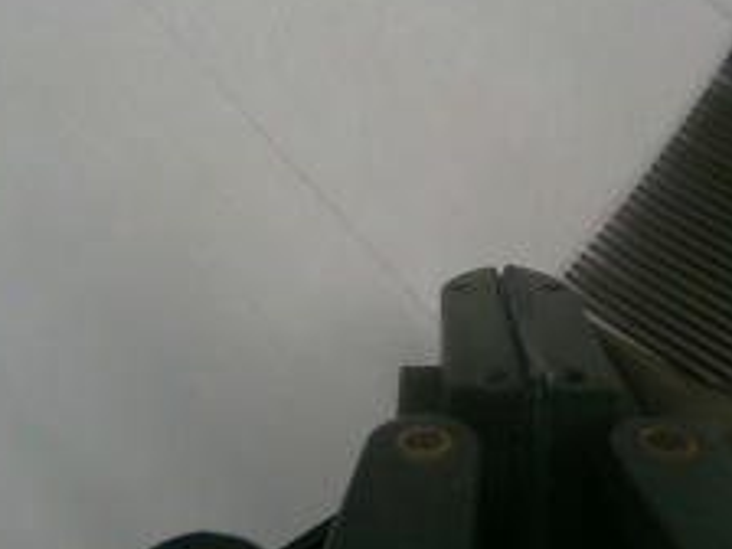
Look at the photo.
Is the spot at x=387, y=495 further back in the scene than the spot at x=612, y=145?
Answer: no
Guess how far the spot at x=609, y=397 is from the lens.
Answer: The spot at x=609, y=397 sits about 7.5 cm away.
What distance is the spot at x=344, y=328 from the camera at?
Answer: Roughly 15.0 cm.
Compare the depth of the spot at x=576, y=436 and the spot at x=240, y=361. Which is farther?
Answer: the spot at x=240, y=361
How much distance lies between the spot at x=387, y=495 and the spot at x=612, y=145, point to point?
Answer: 10.9 cm
